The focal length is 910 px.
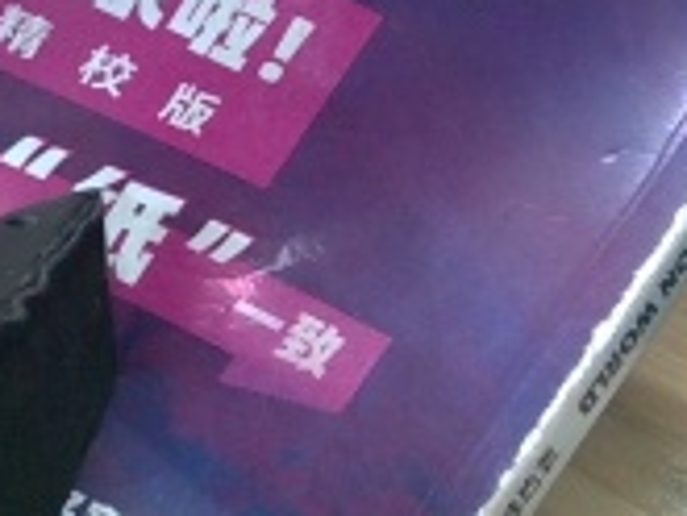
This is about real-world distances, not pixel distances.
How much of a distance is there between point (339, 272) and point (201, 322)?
1.6cm

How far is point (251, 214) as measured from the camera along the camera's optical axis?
0.331 ft

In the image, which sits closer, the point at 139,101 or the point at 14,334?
the point at 14,334

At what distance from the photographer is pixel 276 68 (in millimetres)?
99

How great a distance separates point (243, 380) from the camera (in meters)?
0.10

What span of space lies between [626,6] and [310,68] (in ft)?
0.12

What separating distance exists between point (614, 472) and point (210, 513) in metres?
0.06

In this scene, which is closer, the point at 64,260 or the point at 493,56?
the point at 64,260

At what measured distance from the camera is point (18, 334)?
7.0 centimetres

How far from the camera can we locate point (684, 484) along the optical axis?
0.12 metres

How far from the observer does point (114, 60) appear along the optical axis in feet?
0.31

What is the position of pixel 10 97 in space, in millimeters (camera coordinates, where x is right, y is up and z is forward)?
(-35, 17, 94)

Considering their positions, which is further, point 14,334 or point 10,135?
point 10,135

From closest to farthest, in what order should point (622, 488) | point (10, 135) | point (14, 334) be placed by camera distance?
point (14, 334) → point (10, 135) → point (622, 488)

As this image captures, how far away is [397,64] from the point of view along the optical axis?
10.1 centimetres

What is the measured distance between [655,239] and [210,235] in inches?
1.87

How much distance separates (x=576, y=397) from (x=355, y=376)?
0.02m

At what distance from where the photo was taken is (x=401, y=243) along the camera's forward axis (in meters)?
0.10

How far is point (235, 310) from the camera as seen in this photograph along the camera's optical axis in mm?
101

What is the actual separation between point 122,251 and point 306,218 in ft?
0.07

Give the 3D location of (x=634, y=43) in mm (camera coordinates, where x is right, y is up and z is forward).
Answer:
(34, 25, 104)

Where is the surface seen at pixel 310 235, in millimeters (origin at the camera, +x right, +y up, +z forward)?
(-4, 3, 102)

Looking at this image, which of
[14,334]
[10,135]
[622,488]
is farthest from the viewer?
[622,488]
